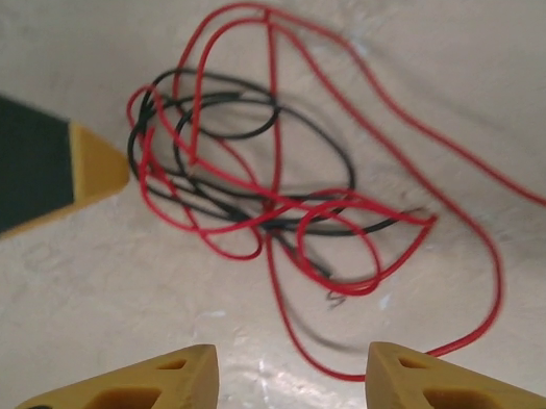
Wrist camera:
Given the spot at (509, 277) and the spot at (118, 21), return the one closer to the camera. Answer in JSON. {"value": "spot at (509, 277)"}
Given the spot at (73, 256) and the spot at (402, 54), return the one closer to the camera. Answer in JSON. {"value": "spot at (402, 54)"}
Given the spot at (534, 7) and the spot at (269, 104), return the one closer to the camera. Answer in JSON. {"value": "spot at (534, 7)"}
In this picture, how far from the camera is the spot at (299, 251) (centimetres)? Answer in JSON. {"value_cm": 21.5}
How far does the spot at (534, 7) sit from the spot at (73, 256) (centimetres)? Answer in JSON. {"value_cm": 30.7}
